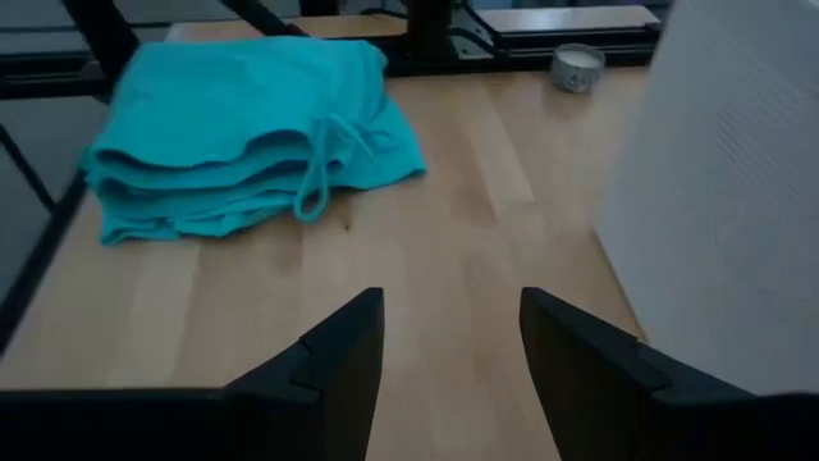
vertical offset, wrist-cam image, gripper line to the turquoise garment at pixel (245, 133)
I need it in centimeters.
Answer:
The gripper's vertical error to the turquoise garment at pixel (245, 133), expressed in its own frame, is 1.2 cm up.
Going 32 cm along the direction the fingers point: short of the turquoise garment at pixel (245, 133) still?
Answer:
no
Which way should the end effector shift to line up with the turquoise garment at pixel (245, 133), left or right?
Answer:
With respect to the fingers, the turquoise garment at pixel (245, 133) is located on the left.
